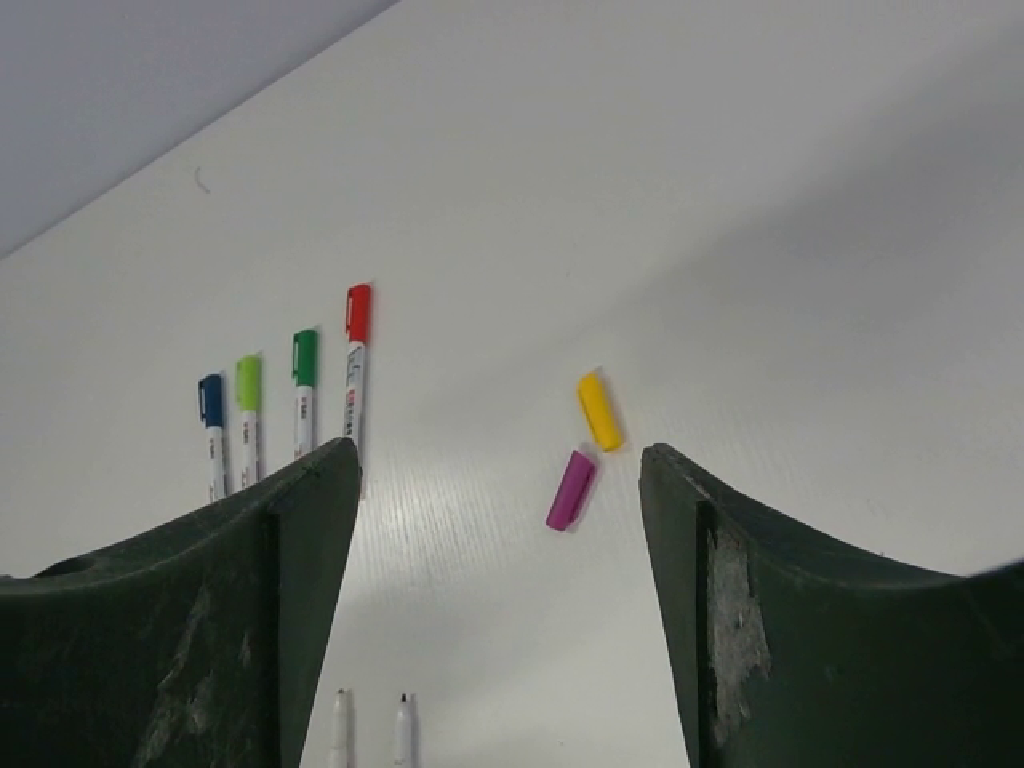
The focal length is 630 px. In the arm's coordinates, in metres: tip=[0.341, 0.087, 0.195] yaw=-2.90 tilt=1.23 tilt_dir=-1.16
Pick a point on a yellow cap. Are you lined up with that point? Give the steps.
Yellow cap: at (599, 412)
Where the gripper would land, going straight down: (675, 517)
Gap right in the image: about -0.035 m
Gap up in the image: about 0.055 m
Image right, in the arm's axes = (cos(yaw), sin(yaw)) = (cos(-2.90), sin(-2.90)) = (-0.971, -0.239)
Image up, in the arm's axes = (-sin(yaw), cos(yaw)) = (0.239, -0.971)
Move = gap right * image right + gap up * image up = -0.035 * (-0.971, -0.239) + 0.055 * (0.239, -0.971) = (0.047, -0.045) m
Goal = tip + move = (0.341, 0.087) + (0.047, -0.045) = (0.388, 0.042) m
Length of the move = sqrt(0.047^2 + (-0.045)^2) = 0.065 m
Lined up (within 0.02 m)? 0.065 >= 0.02, so no
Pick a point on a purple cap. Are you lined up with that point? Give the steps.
Purple cap: at (578, 476)
Where the gripper would land, going straight down: (675, 517)
Gap right in the image: about -0.047 m
Gap up in the image: about 0.022 m
Image right, in the arm's axes = (cos(yaw), sin(yaw)) = (cos(-2.90), sin(-2.90)) = (-0.971, -0.239)
Image up, in the arm's axes = (-sin(yaw), cos(yaw)) = (0.239, -0.971)
Move = gap right * image right + gap up * image up = -0.047 * (-0.971, -0.239) + 0.022 * (0.239, -0.971) = (0.051, -0.010) m
Goal = tip + move = (0.341, 0.087) + (0.051, -0.010) = (0.392, 0.077) m
Length of the move = sqrt(0.051^2 + (-0.010)^2) = 0.052 m
Lined up (within 0.02 m)? 0.052 >= 0.02, so no
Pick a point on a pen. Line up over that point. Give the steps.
Pen: at (212, 388)
Where the gripper would land, going straight down: (675, 517)
Gap right in the image: about -0.324 m
Gap up in the image: about 0.101 m
Image right, in the arm's axes = (cos(yaw), sin(yaw)) = (cos(-2.90), sin(-2.90)) = (-0.971, -0.239)
Image up, in the arm's axes = (-sin(yaw), cos(yaw)) = (0.239, -0.971)
Move = gap right * image right + gap up * image up = -0.324 * (-0.971, -0.239) + 0.101 * (0.239, -0.971) = (0.339, -0.021) m
Goal = tip + move = (0.341, 0.087) + (0.339, -0.021) = (0.680, 0.066) m
Length of the move = sqrt(0.339^2 + (-0.021)^2) = 0.340 m
Lined up to begin with (within 0.02 m)? 0.340 >= 0.02, so no
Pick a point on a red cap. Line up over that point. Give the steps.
Red cap: at (357, 311)
Where the gripper would land, going straight down: (675, 517)
Gap right in the image: about -0.197 m
Gap up in the image: about 0.139 m
Image right, in the arm's axes = (cos(yaw), sin(yaw)) = (cos(-2.90), sin(-2.90)) = (-0.971, -0.239)
Image up, in the arm's axes = (-sin(yaw), cos(yaw)) = (0.239, -0.971)
Move = gap right * image right + gap up * image up = -0.197 * (-0.971, -0.239) + 0.139 * (0.239, -0.971) = (0.225, -0.088) m
Goal = tip + move = (0.341, 0.087) + (0.225, -0.088) = (0.566, -0.001) m
Length of the move = sqrt(0.225^2 + (-0.088)^2) = 0.242 m
Lined up to begin with (within 0.02 m)? 0.242 >= 0.02, so no
